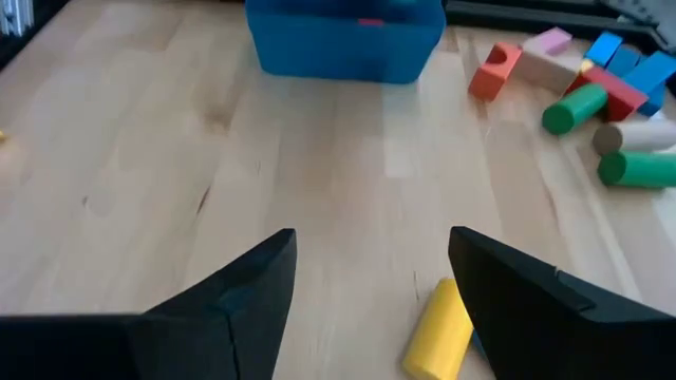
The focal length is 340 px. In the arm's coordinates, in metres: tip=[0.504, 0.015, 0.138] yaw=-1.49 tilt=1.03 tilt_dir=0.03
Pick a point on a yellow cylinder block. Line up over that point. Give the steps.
Yellow cylinder block: pixel (437, 333)
Going straight down, the gripper lands at: (337, 347)
Error right in the image ~ 0.055 m
Error up in the image ~ 0.003 m
Image right, in the arm's axes = (cos(yaw), sin(yaw)) = (cos(-1.49), sin(-1.49)) = (0.081, -0.997)
Image up, in the arm's axes = (-sin(yaw), cos(yaw)) = (0.997, 0.081)
Move = error right * image right + error up * image up = 0.055 * (0.081, -0.997) + 0.003 * (0.997, 0.081) = (0.007, -0.055) m
New position = tip + move = (0.504, 0.015) + (0.007, -0.055) = (0.511, -0.040) m
Distance to move = sqrt(0.007**2 + (-0.055)**2) = 0.055 m
Lined up already (within 0.02 m)? 0.055 >= 0.02, so no
